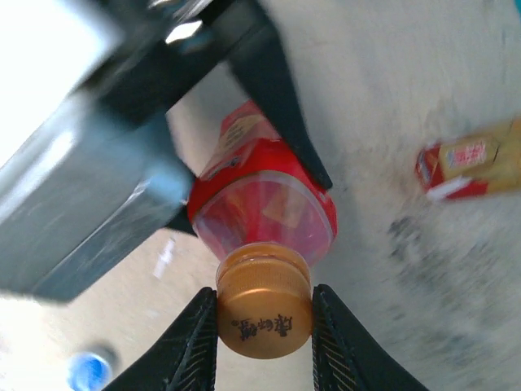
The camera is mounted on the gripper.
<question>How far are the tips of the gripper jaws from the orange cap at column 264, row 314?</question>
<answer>1.1 centimetres</answer>
